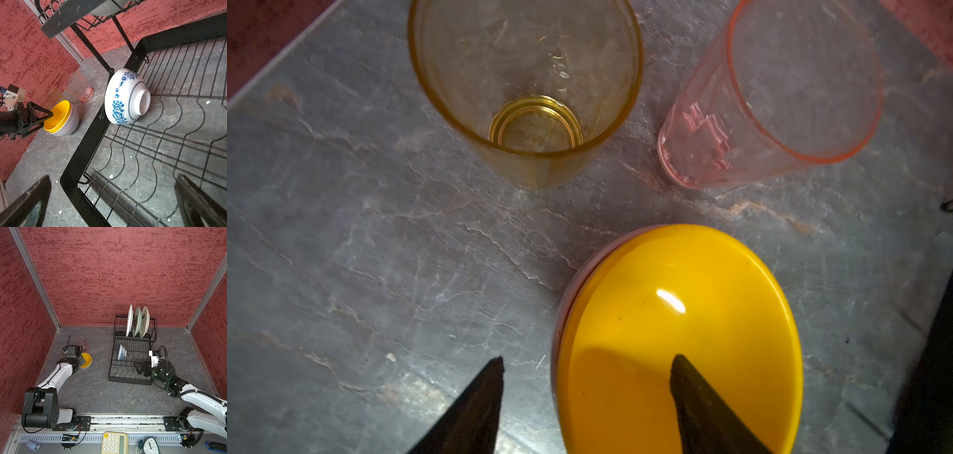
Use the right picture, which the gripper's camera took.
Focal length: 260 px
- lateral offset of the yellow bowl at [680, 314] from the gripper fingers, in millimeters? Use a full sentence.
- Lining my fingers up with the yellow bowl at [680, 314] takes a sideways move of 56 mm to the right.
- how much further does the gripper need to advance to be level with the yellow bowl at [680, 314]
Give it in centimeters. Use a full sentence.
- Measured along the approach axis, the fingertips are short of the yellow bowl at [680, 314] by 5.2 cm.
